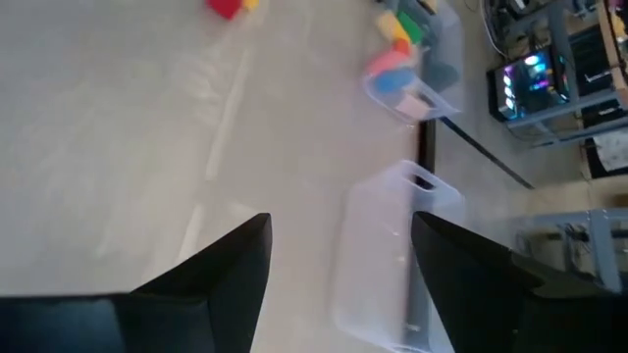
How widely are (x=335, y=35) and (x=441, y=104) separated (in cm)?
18.1

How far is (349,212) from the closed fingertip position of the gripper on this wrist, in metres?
0.291

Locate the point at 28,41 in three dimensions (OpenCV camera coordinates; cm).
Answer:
(-21.7, -10.3, 23.9)

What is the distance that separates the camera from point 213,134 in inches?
12.31

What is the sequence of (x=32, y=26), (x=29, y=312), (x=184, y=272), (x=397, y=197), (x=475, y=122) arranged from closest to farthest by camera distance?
1. (x=29, y=312)
2. (x=184, y=272)
3. (x=32, y=26)
4. (x=397, y=197)
5. (x=475, y=122)

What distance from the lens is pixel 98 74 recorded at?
0.863 feet

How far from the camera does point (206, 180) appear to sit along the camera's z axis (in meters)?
0.299

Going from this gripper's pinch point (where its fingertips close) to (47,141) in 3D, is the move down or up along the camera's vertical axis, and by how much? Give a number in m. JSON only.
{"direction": "up", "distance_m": 0.045}

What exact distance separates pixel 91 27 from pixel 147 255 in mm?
199

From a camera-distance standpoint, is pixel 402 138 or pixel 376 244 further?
pixel 402 138

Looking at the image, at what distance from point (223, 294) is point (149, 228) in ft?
0.761

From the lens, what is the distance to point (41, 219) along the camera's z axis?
0.222 metres

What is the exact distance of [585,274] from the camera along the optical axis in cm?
234.4

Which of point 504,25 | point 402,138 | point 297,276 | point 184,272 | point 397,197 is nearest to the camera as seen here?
point 184,272

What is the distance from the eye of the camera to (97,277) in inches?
9.18

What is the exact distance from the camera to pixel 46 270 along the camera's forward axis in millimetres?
217

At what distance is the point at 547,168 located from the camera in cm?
346.1

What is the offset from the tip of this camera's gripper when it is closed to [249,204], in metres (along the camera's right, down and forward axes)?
(-0.074, 0.010, 0.211)

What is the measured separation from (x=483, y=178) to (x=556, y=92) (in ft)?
3.105

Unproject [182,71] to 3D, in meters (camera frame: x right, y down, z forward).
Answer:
(-0.128, -0.103, 0.308)

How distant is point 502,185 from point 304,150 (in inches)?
110.89

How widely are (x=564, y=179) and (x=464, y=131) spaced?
7.476 ft

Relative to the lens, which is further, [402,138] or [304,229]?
[402,138]

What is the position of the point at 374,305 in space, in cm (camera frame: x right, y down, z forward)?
(7.6, 15.9, 38.9)

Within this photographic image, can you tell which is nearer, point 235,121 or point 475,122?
point 235,121

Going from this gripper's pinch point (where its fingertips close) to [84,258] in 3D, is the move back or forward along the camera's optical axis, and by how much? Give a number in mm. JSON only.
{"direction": "forward", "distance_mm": 122}

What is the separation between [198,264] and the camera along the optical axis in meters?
0.068
